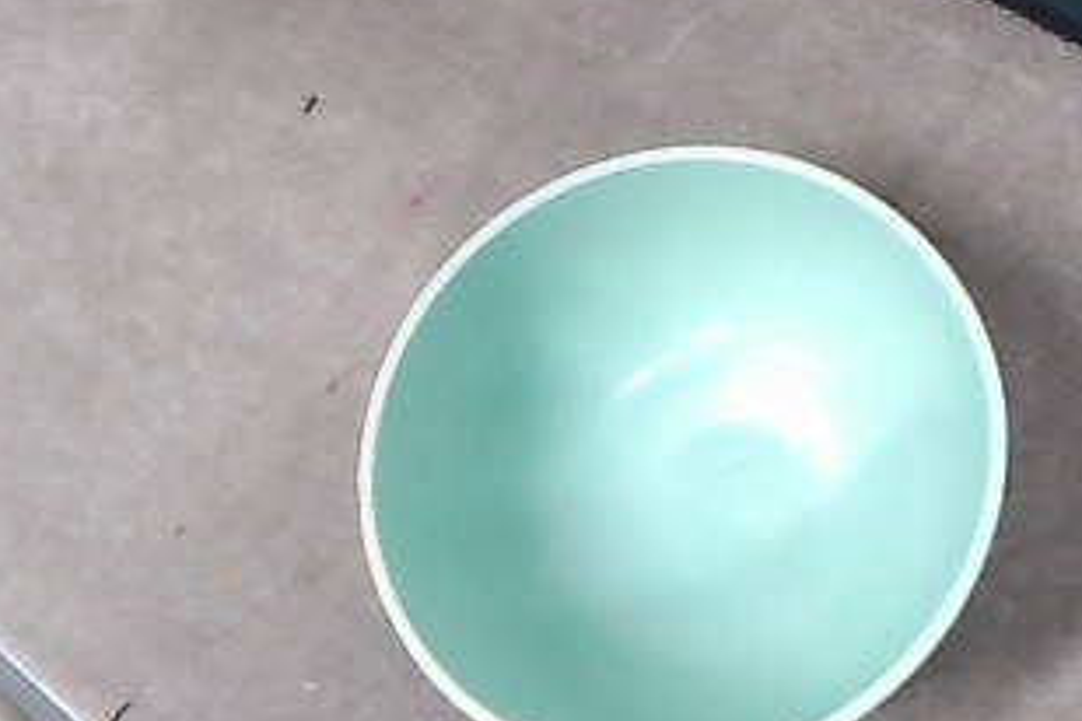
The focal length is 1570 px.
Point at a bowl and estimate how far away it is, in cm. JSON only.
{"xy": [688, 460], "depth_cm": 32.8}
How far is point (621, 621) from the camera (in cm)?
31.6
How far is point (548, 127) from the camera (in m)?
0.377
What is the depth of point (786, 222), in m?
0.298
